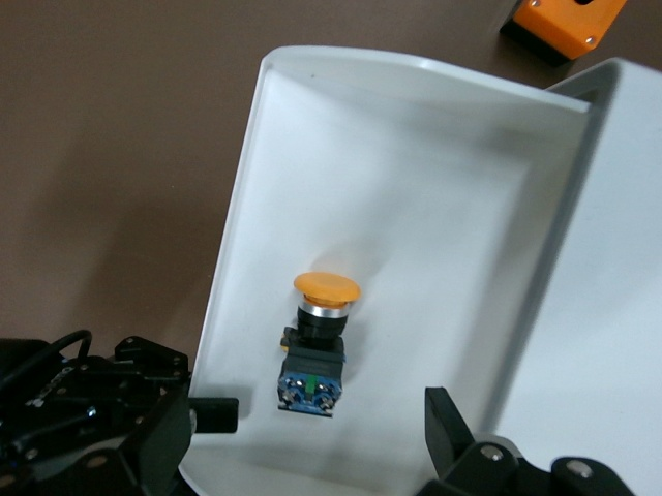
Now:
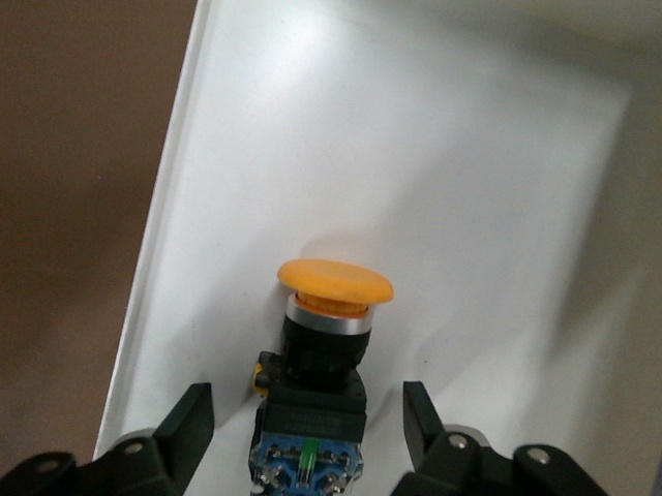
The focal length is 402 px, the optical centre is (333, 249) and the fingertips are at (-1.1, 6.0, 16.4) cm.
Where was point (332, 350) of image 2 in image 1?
[324, 326]
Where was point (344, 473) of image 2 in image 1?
[331, 396]
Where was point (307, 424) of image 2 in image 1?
[310, 367]
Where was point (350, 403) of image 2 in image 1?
[334, 357]
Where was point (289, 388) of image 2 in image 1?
[299, 347]
